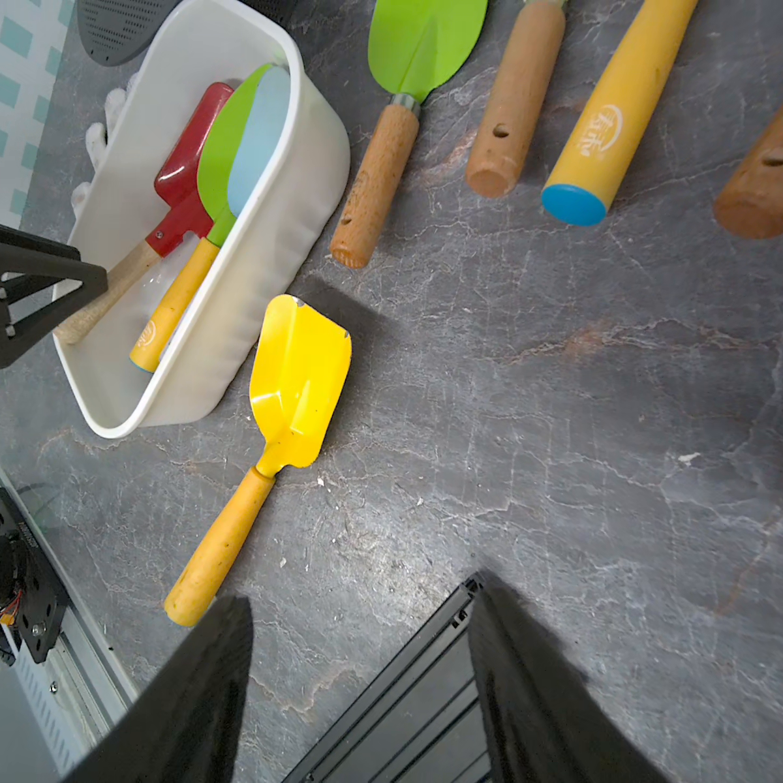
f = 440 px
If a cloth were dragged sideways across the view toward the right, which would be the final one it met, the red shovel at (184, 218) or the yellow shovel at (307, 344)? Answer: The yellow shovel
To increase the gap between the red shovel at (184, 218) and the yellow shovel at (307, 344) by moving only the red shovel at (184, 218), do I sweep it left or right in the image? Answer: Left
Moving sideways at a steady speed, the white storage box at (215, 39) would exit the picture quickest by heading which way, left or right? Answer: Left
